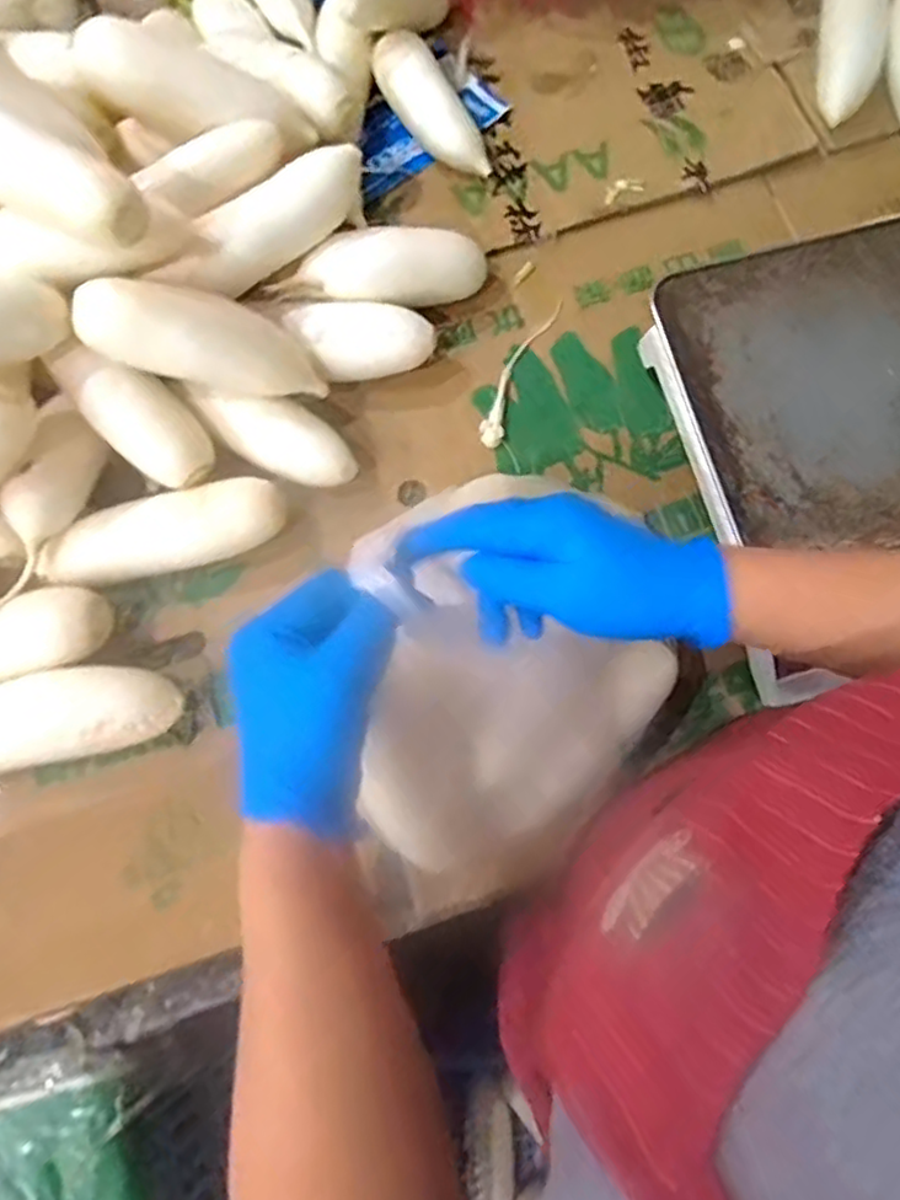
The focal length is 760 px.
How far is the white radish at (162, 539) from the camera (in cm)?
59.6
